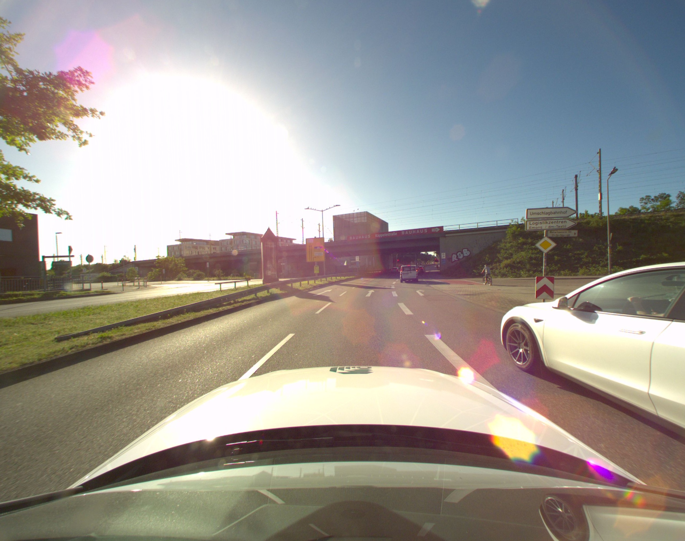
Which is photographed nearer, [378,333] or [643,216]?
[378,333]

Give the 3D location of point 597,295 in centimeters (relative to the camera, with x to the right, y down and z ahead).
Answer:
(278, 29, 284)

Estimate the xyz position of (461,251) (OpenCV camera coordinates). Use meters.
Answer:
(17.97, -2.64, 40.21)

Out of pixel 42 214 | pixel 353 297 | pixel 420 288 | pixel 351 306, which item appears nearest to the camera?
pixel 42 214

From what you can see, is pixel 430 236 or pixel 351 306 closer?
pixel 351 306

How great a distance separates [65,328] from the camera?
258 inches

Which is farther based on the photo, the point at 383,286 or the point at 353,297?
the point at 383,286

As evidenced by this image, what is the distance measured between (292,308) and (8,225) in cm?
2995

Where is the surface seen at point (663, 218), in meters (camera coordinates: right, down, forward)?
(35.00, -5.58, 28.41)

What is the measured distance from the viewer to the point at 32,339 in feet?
18.6

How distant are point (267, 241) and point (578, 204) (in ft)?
156

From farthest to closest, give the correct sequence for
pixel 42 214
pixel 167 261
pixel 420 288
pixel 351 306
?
pixel 167 261 → pixel 420 288 → pixel 351 306 → pixel 42 214

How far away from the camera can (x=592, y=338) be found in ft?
8.92

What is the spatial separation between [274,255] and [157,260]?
58.0 metres

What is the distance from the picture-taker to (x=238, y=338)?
587cm

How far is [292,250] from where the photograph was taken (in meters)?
57.2

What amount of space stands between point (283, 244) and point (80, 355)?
55771 mm

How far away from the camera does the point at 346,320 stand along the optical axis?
26.4 feet

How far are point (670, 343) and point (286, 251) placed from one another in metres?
61.8

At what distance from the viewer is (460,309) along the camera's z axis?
998 cm

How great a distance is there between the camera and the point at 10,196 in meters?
5.40

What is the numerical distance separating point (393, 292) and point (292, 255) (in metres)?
45.9

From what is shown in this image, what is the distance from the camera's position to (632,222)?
1157 inches
